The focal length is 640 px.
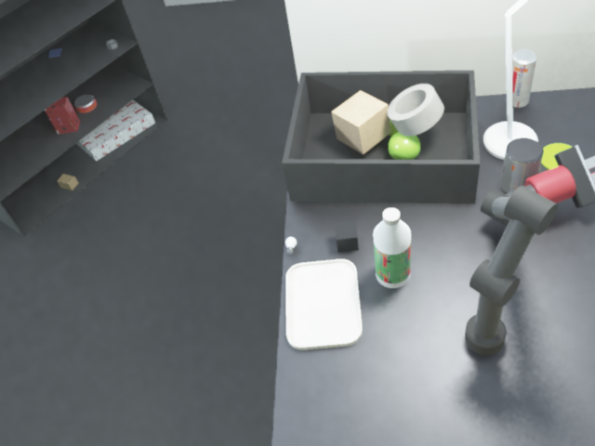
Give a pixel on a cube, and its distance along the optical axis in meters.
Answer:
(346, 236), 1.287 meters

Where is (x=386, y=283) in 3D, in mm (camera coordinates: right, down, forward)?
(172, 118, 1241)

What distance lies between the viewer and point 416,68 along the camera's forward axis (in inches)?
72.86

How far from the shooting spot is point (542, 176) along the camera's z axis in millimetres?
1240

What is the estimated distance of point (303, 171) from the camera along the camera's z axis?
4.417ft

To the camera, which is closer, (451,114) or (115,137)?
(451,114)

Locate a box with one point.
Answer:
(362, 122)

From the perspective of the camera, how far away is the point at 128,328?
2.27 m

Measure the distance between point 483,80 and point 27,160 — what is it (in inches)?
69.62

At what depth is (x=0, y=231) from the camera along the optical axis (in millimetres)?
2652

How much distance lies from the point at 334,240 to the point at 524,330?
417 millimetres

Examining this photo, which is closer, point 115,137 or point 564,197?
point 564,197

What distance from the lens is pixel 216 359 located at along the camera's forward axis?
2143 mm

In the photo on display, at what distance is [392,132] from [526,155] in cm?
31.8

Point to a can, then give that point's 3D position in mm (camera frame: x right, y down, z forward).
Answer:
(521, 163), at (447, -120, 1269)

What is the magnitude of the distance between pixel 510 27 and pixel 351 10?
0.62 m

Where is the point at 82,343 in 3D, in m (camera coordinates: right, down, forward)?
(-0.740, 0.415, 2.255)

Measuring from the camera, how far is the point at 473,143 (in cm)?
129.9

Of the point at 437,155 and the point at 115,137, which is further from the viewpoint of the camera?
the point at 115,137

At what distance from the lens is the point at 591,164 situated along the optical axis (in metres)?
1.25
